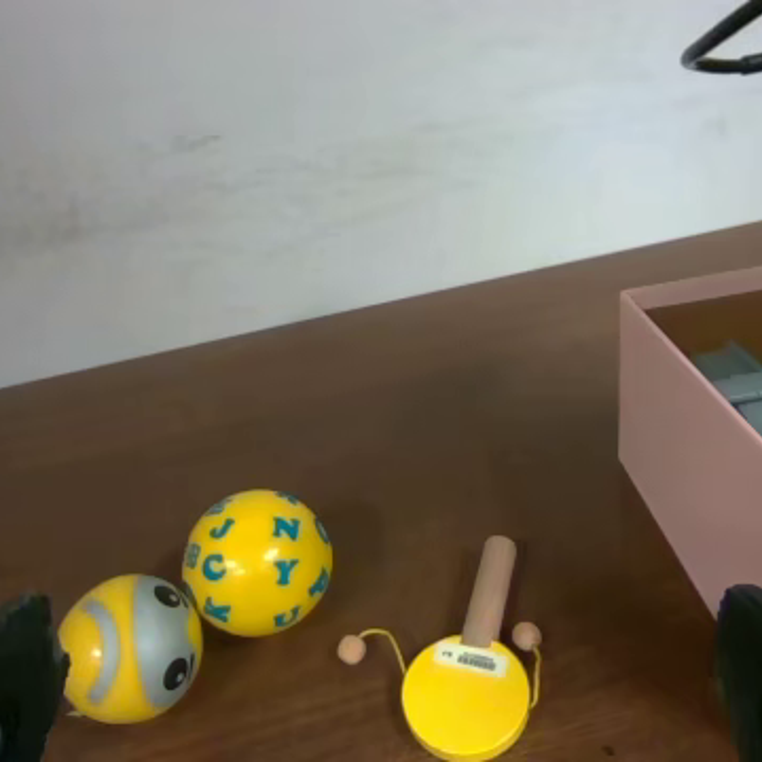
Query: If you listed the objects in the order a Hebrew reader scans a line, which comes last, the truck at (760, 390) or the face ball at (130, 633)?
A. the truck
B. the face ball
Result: B
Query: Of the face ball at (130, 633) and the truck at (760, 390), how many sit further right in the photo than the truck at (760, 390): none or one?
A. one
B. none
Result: B
